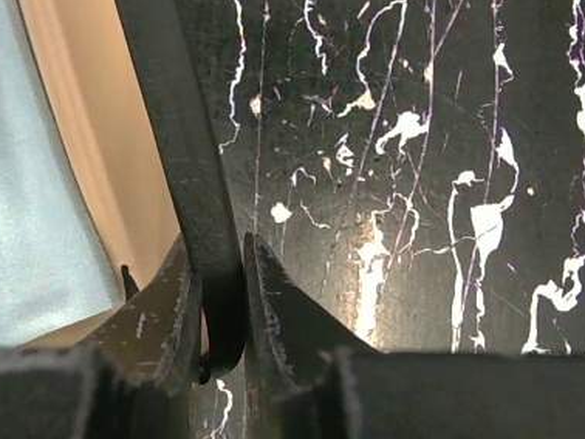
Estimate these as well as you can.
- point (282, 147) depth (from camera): 0.201 m
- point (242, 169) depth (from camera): 0.197 m
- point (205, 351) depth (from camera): 0.119 m
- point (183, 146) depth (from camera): 0.111 m
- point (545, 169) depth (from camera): 0.239 m
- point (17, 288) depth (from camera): 0.163 m
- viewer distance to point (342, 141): 0.209 m
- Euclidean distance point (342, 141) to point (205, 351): 0.109 m
